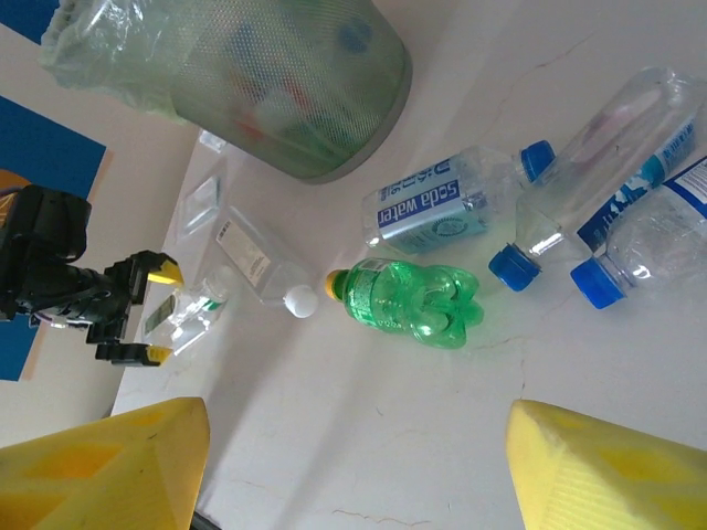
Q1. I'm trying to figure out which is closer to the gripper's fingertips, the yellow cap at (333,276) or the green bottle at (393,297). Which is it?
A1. the green bottle

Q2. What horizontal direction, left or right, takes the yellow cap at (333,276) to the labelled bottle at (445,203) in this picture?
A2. right

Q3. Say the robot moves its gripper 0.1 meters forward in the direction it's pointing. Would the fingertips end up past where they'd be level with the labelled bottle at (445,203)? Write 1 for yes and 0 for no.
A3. 0

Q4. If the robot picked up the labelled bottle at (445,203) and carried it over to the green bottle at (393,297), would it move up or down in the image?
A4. down

